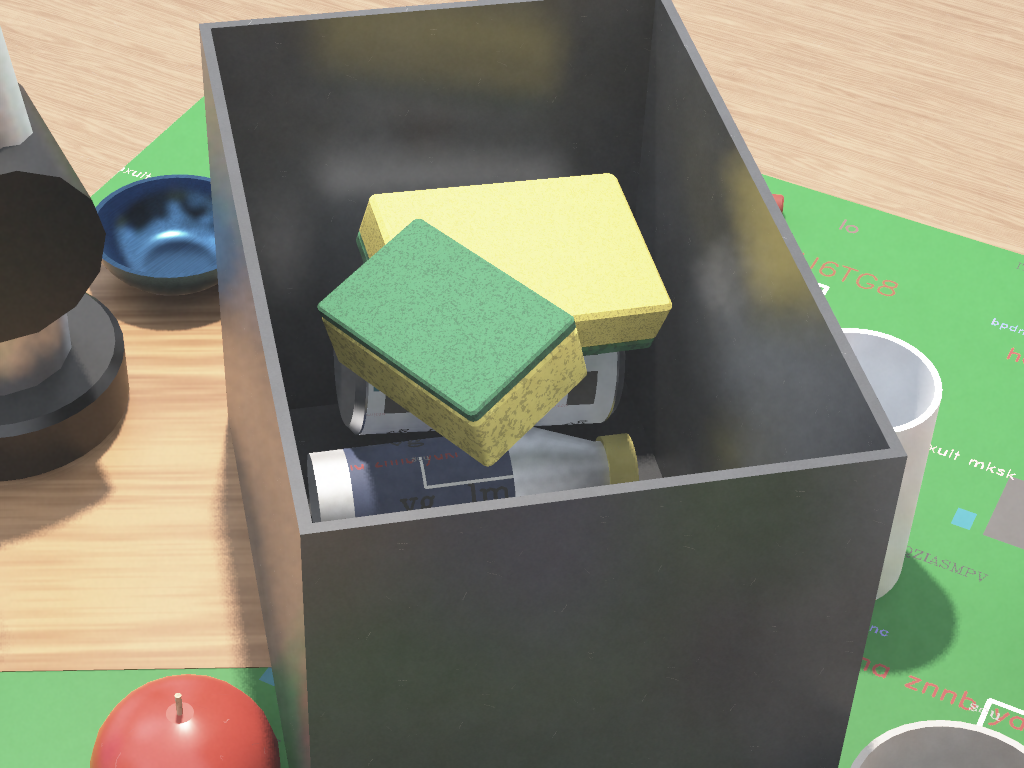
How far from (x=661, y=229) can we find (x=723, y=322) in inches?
3.61

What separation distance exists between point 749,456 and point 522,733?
0.17 meters

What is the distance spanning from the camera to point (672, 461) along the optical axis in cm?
96.2

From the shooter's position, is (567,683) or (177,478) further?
(177,478)

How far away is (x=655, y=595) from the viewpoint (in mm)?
701

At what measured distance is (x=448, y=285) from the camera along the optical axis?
2.563 ft

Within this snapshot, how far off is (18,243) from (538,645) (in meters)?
0.33

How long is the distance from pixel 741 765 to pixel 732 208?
0.712ft

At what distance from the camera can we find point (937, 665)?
0.91 metres

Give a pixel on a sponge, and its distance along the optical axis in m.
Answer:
(454, 340), 0.765 m

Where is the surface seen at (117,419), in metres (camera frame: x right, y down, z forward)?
(-0.188, 0.017, 0.995)

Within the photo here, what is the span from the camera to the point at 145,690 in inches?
31.50

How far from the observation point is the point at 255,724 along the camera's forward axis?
79.7 centimetres

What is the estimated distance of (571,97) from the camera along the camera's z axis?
3.029ft

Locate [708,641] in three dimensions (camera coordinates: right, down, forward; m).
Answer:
(0.068, 0.089, 0.723)

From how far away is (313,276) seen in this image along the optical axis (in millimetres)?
958

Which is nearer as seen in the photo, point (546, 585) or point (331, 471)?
point (546, 585)

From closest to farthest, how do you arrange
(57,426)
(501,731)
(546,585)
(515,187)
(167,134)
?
1. (546,585)
2. (501,731)
3. (515,187)
4. (57,426)
5. (167,134)
